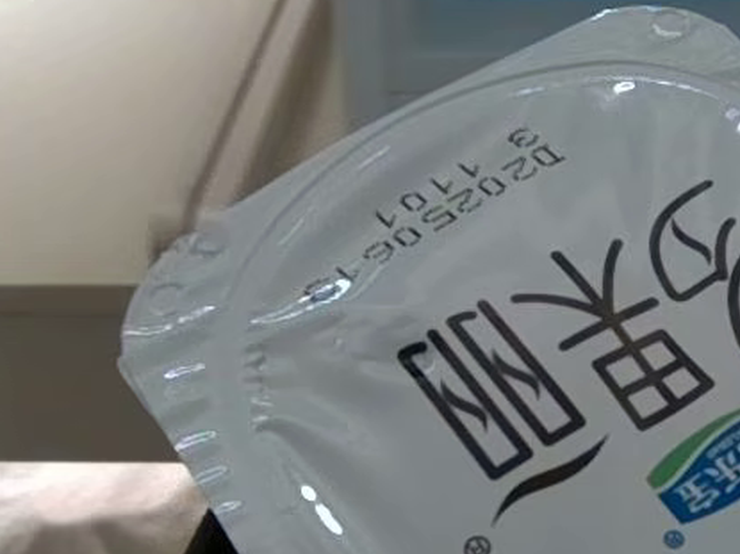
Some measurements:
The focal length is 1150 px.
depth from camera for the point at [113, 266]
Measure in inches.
Looks like 19.2 in.
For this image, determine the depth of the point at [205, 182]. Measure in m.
About 0.491 m.
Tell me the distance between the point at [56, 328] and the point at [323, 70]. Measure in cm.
About 20.3 cm.
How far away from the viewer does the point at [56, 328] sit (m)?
The camera is 0.494 m from the point at [56, 328].
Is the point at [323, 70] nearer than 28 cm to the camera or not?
No
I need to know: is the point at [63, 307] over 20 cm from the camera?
Yes
